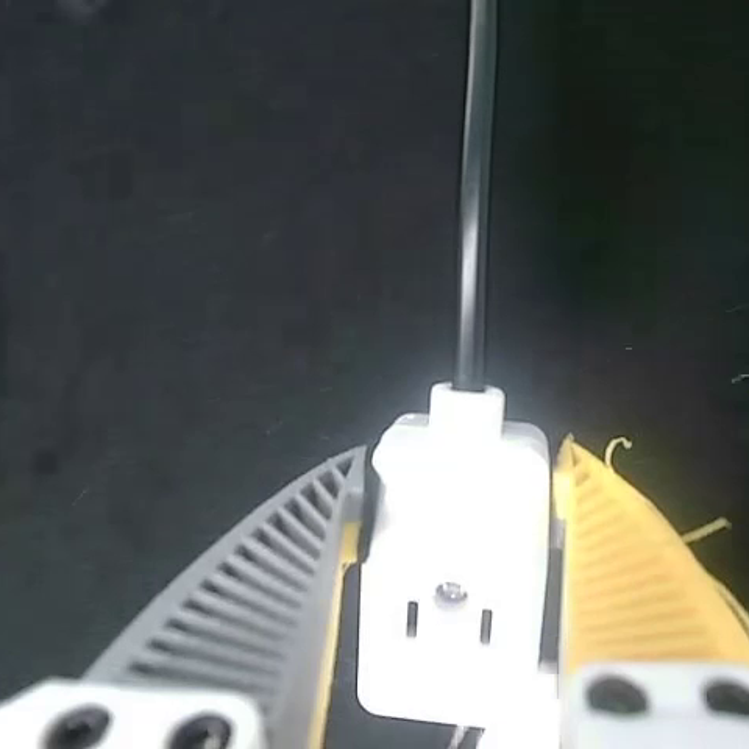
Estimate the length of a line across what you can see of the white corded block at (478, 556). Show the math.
True size ≈ 3.1 cm
Edge pixels: (371, 547), (546, 562)
Size in the image = √((546 − 371)² + (562 − 547)²) = 176 px
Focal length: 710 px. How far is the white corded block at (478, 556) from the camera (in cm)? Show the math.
Depth = focal length × true size ÷ size in the image = 710 × 3.1 ÷ 176 = 12.5 cm
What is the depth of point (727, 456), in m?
0.22
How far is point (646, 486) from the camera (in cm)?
21.9
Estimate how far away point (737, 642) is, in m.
0.08
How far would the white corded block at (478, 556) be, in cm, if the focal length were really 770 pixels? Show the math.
Depth = focal length × true size ÷ size in the image = 770 × 3.1 ÷ 176 = 13.6 cm
